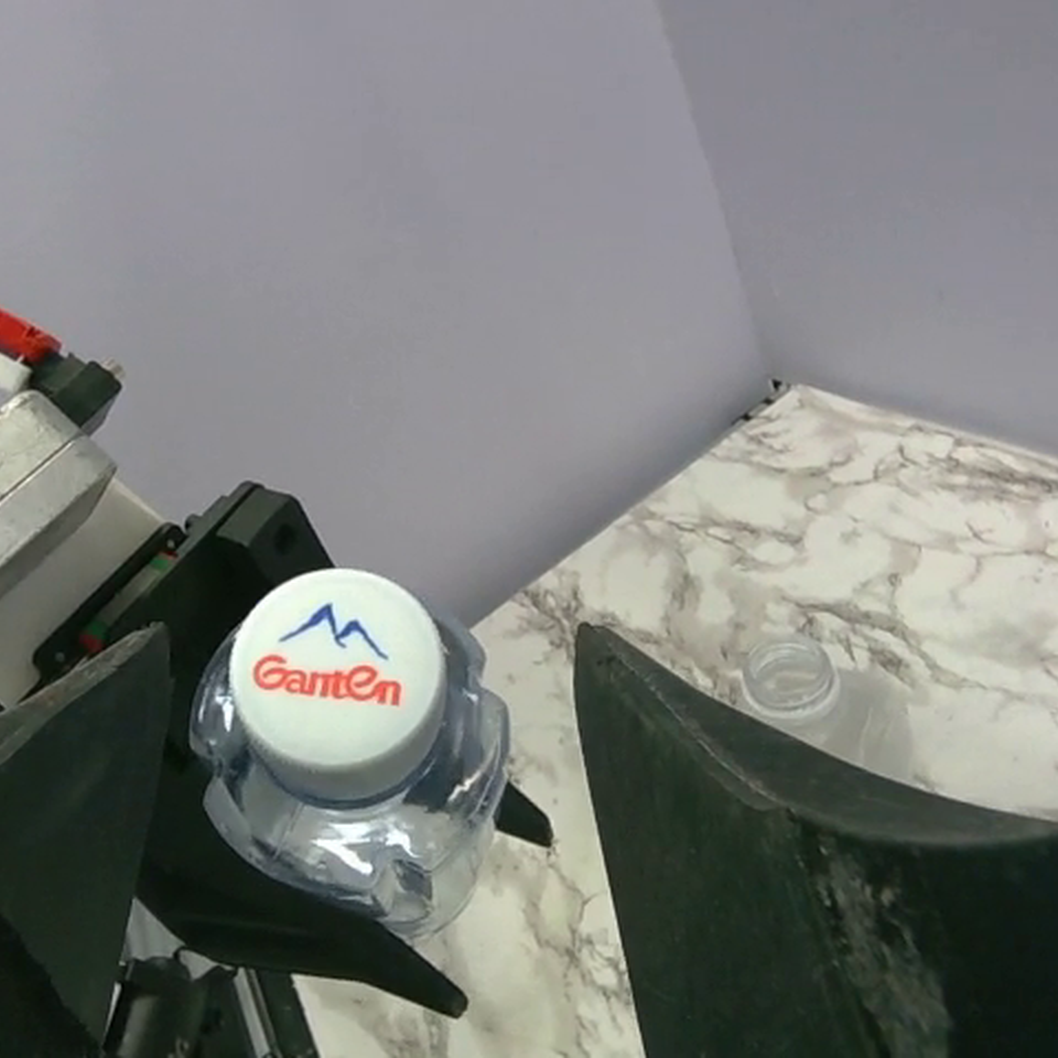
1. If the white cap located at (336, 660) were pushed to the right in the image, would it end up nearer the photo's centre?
Yes
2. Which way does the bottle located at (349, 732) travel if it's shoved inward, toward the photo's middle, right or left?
Right
